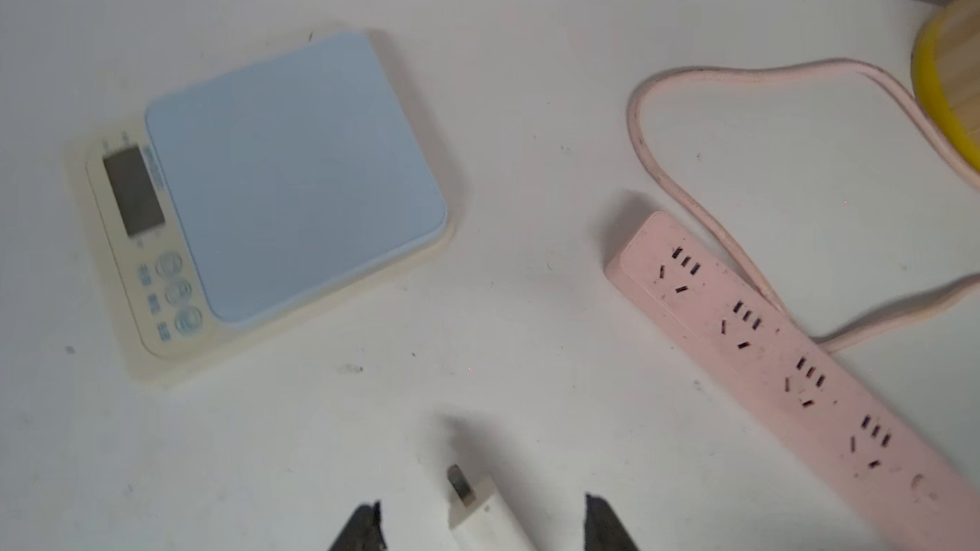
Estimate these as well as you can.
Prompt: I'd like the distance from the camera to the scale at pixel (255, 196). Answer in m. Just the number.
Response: 0.244

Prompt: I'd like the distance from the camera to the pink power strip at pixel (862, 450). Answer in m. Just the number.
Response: 0.245

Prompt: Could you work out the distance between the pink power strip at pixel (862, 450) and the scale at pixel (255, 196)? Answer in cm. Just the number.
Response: 33.8

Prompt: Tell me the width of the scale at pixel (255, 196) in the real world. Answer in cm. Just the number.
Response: 13.1

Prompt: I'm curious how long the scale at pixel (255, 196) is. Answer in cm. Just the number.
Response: 18.7

